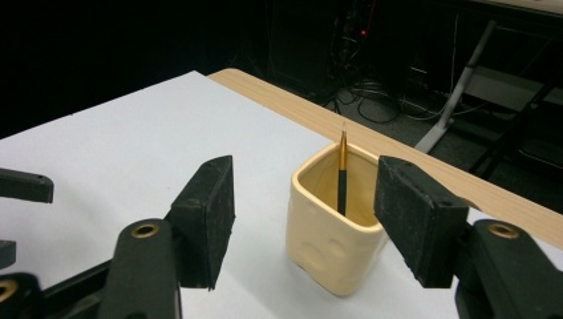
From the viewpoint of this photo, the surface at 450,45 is 1644 millimetres away.
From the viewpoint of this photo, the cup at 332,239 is 219 millimetres away.
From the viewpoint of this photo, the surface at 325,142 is 445 millimetres away.
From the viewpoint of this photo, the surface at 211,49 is 1608 millimetres away.
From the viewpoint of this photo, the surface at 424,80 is 1896 millimetres away.
